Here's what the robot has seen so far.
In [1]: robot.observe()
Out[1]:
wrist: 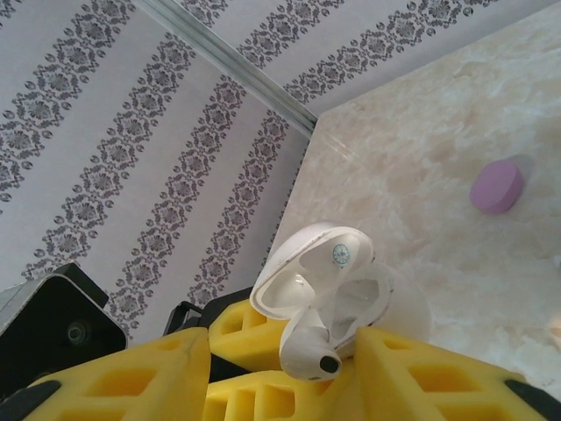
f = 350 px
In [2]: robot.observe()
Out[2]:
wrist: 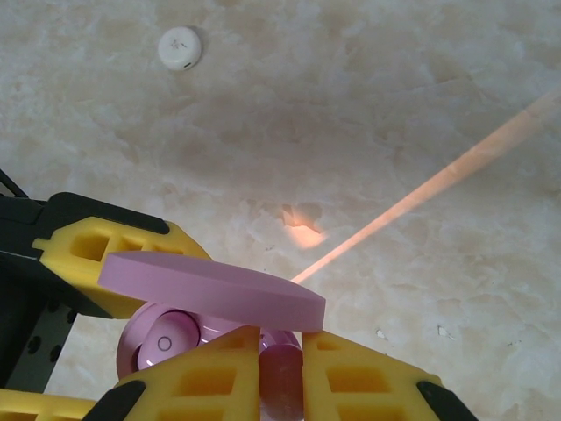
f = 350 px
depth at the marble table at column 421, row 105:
332 millimetres.
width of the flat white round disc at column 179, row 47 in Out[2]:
49 millimetres.
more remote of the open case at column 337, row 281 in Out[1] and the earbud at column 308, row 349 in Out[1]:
The open case.
